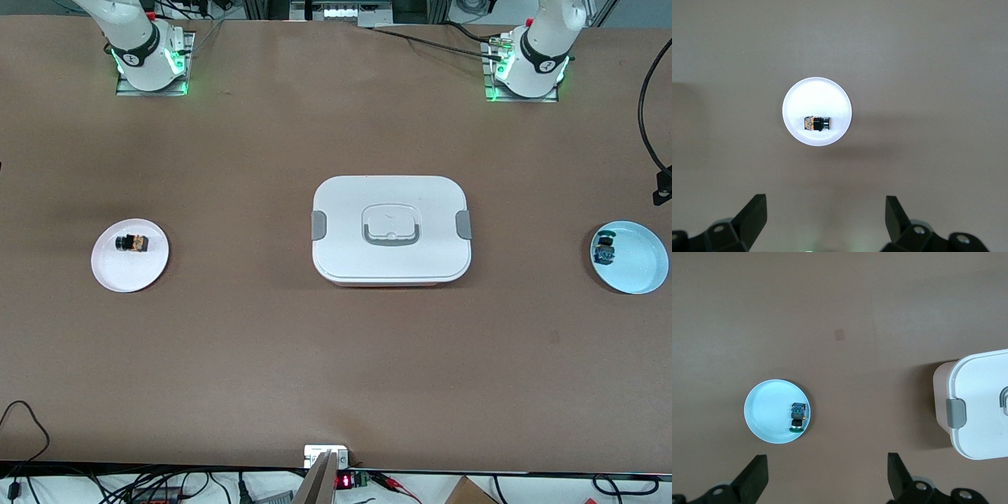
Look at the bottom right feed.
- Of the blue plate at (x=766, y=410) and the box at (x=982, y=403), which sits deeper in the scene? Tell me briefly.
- The blue plate is further.
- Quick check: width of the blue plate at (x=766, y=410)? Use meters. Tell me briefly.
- 0.187 m, roughly.
